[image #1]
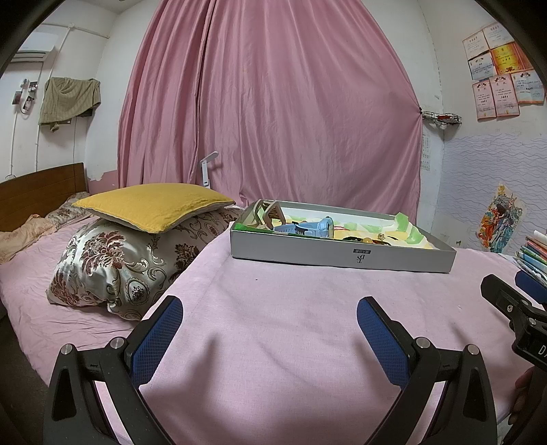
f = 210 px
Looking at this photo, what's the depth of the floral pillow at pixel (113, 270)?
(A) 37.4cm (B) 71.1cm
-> (A)
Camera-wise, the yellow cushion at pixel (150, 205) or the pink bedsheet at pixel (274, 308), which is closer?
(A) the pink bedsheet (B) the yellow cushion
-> (A)
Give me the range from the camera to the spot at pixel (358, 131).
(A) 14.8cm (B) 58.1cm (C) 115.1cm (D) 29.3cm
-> (C)
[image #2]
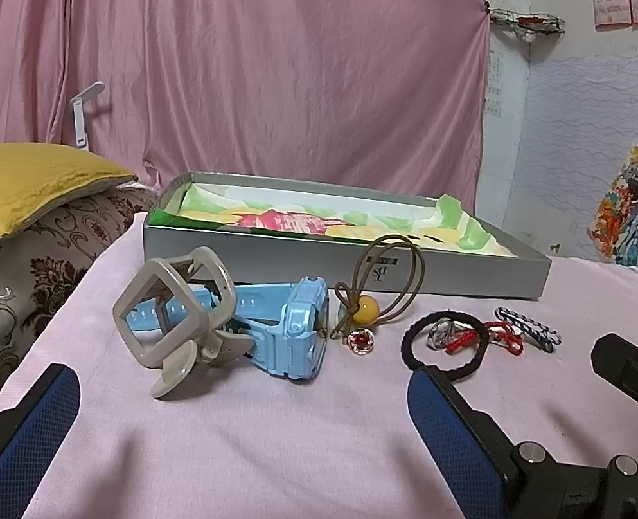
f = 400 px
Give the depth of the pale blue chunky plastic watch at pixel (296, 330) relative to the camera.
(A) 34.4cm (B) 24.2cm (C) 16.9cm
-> (C)
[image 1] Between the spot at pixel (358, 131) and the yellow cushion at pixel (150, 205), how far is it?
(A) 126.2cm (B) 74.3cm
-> (A)
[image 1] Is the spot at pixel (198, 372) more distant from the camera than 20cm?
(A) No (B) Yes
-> (A)
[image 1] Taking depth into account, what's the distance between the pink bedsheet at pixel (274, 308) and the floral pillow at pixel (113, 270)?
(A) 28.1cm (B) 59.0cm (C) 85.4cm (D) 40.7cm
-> (D)
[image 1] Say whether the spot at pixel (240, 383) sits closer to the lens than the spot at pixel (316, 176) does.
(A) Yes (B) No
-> (A)
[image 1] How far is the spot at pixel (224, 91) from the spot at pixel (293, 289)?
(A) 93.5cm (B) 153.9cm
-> (B)
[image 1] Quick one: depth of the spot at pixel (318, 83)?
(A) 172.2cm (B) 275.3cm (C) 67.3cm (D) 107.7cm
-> (D)
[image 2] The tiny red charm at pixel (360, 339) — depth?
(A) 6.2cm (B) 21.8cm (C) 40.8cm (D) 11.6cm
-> (B)
